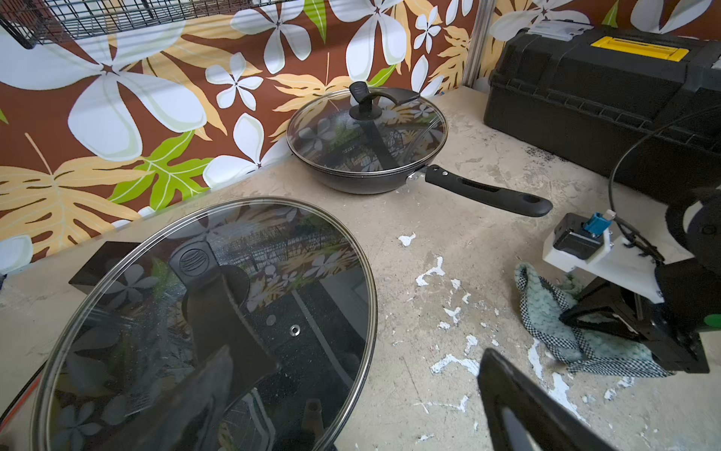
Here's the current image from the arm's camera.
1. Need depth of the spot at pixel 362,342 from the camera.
9.1 in
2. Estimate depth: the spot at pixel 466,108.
28.0 in
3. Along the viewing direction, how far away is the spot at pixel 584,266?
9.7 in
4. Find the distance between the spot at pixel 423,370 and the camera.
11.6 in
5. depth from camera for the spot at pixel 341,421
7.7 in
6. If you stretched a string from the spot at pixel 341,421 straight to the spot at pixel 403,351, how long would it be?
5.3 in
